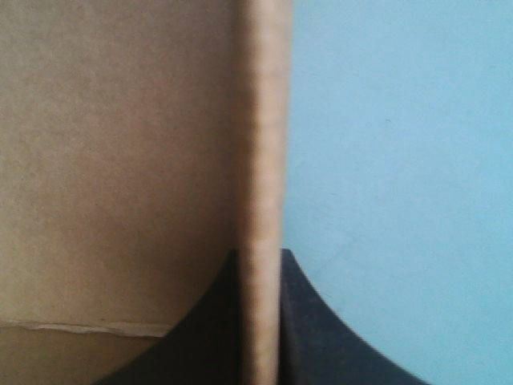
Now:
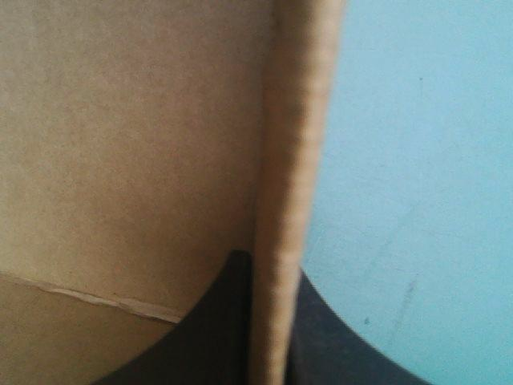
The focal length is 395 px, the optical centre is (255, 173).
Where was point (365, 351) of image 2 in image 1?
on the gripper
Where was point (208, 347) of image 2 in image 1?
on the gripper
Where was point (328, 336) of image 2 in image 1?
on the gripper
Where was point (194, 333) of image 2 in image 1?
on the gripper
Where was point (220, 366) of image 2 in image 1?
on the gripper
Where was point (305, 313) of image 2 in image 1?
on the gripper
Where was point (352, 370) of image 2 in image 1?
on the gripper
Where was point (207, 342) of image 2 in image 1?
on the gripper
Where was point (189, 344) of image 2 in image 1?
on the gripper
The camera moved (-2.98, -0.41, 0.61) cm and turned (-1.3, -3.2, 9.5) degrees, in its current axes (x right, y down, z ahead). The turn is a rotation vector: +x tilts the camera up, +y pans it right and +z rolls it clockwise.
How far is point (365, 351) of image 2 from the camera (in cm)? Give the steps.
Same point in image 1: it moves with the camera, so can't triangulate
Depth ≈ 7.0 cm
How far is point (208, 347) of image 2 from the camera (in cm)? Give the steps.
Same point in image 1: it moves with the camera, so can't triangulate
Depth ≈ 7.0 cm
